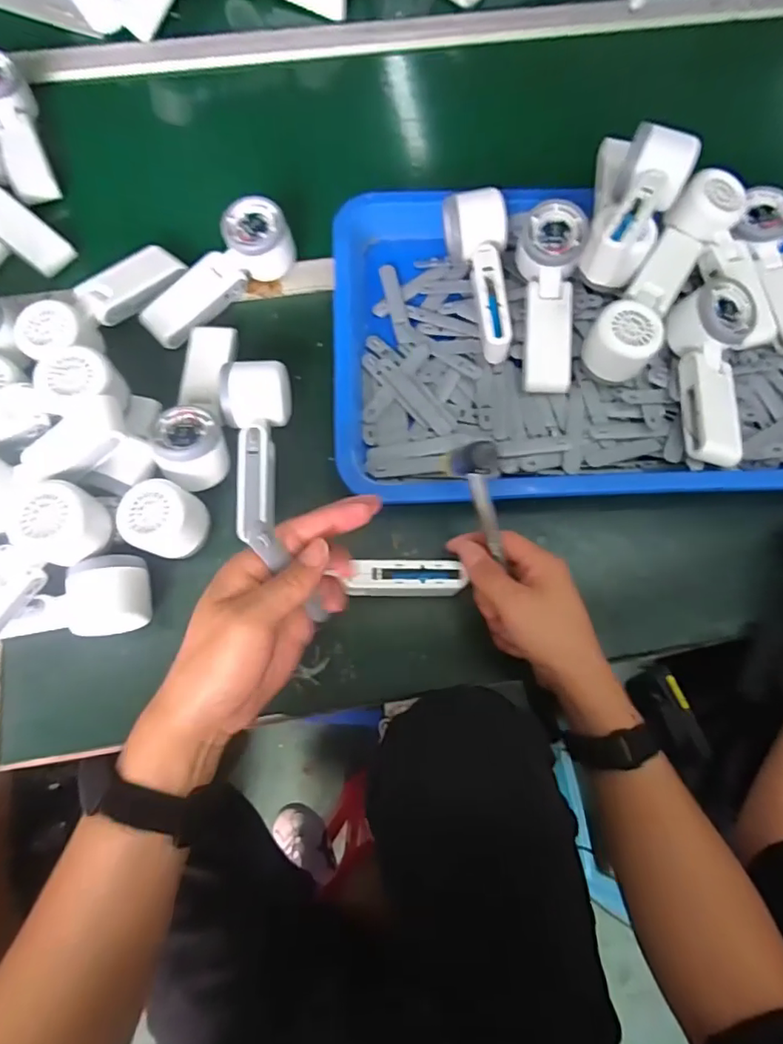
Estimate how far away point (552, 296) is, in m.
0.493
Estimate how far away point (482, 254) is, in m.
0.492
